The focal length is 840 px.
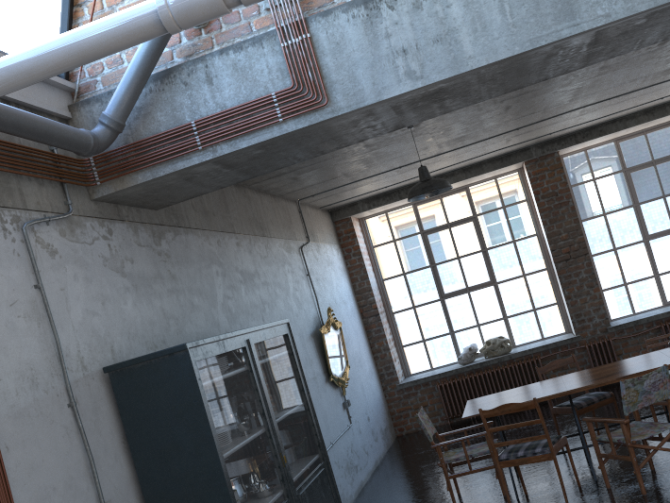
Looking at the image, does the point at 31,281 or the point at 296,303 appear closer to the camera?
the point at 31,281

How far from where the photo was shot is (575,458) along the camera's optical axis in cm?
889

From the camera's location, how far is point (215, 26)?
569 centimetres

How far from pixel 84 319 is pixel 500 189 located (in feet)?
33.1

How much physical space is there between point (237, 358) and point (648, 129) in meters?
10.0

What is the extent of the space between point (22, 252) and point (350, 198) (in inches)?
340

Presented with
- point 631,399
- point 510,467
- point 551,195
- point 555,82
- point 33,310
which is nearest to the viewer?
point 33,310

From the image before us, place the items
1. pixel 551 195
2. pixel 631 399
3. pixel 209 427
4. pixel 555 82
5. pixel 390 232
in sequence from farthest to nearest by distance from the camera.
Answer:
pixel 390 232
pixel 551 195
pixel 555 82
pixel 631 399
pixel 209 427

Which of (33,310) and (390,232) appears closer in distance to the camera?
(33,310)

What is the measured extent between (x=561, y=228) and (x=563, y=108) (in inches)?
118

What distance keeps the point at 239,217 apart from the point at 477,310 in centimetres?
644

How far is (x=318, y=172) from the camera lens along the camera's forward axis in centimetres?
1002

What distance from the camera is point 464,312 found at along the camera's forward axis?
14.2 metres

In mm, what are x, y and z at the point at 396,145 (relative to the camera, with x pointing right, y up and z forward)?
(720, 1225, 9795)

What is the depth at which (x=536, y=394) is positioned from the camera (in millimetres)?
8160

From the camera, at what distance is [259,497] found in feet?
18.0

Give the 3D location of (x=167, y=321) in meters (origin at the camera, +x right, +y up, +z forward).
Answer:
(-1.27, -0.53, 6.35)

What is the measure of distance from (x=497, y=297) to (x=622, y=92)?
14.9 feet

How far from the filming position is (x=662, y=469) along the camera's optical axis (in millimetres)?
7563

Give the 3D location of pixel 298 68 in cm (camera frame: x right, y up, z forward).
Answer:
(-23, 118, 546)

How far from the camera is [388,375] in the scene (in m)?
13.7

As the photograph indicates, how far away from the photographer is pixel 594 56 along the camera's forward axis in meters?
5.87

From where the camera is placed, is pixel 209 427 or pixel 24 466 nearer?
pixel 24 466
